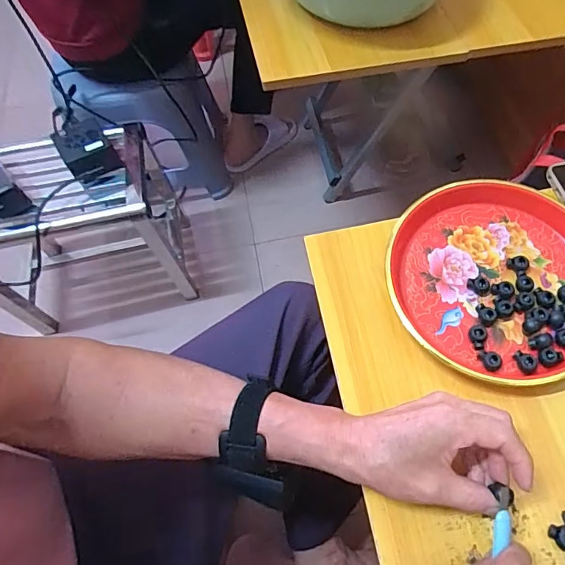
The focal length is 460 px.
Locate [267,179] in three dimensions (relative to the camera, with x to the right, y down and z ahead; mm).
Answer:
(-17, -250, 1122)

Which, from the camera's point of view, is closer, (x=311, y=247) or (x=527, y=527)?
(x=527, y=527)

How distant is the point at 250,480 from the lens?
386 mm

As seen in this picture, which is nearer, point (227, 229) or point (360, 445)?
point (360, 445)

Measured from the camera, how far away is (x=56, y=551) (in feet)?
1.219

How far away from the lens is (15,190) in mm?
719

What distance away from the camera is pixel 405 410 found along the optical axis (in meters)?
0.334

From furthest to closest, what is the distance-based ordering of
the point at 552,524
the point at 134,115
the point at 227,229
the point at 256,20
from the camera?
the point at 227,229 → the point at 134,115 → the point at 256,20 → the point at 552,524

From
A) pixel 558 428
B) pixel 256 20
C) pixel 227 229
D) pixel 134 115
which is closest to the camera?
pixel 558 428

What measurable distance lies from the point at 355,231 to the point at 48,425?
0.305 meters

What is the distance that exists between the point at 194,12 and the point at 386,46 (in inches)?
14.90

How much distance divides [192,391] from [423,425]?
0.172 m

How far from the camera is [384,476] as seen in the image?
12.55 inches

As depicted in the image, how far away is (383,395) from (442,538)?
0.119 meters

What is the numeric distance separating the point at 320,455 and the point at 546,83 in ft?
2.491

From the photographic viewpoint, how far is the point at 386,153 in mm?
994

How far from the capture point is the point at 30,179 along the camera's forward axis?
2.565 ft

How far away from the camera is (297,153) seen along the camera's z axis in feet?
3.704

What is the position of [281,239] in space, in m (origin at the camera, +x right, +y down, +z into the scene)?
(0.014, -0.100, 1.050)

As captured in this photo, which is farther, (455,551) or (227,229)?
(227,229)

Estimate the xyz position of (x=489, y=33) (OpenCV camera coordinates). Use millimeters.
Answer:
(293, -349, 581)

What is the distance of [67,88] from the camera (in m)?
0.838

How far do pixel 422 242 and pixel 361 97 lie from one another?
2.725 ft
